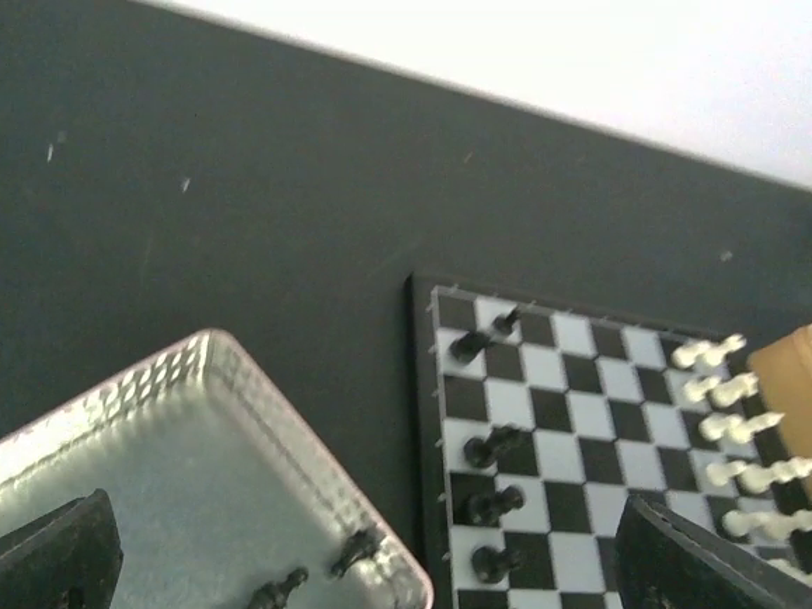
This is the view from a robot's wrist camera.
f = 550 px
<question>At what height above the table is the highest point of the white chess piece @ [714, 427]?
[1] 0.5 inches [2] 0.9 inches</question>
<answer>2</answer>
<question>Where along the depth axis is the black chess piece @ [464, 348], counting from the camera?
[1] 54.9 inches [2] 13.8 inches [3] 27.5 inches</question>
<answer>2</answer>
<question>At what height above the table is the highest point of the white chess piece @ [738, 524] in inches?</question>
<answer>0.9 inches</answer>
